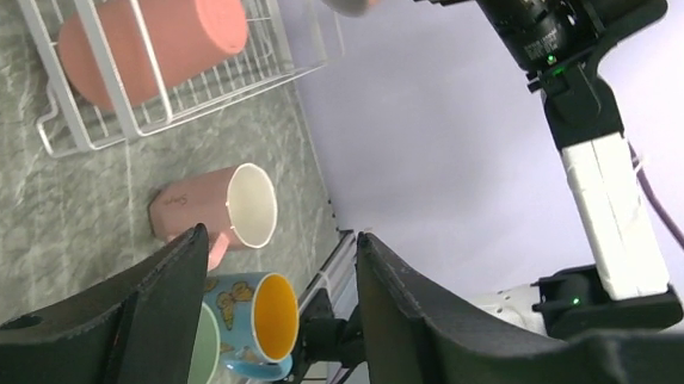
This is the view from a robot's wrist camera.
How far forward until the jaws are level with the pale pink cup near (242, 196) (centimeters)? Close to 21.7 centimeters.
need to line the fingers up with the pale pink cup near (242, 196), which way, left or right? For the pale pink cup near (242, 196), it's left.
